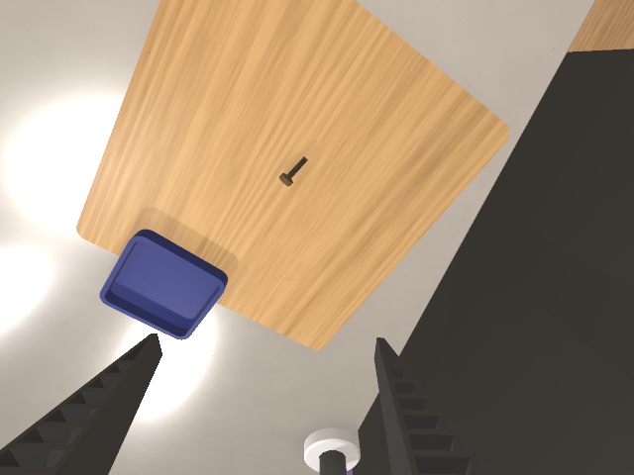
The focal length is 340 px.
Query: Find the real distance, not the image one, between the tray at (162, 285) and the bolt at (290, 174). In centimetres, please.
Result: 21 cm
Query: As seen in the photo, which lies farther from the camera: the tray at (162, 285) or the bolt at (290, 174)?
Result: The tray
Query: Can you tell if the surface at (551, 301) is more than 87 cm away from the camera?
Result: No
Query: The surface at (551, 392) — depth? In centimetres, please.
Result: 57 cm
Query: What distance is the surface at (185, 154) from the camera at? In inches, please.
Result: 14 in
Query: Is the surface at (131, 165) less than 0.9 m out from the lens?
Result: Yes
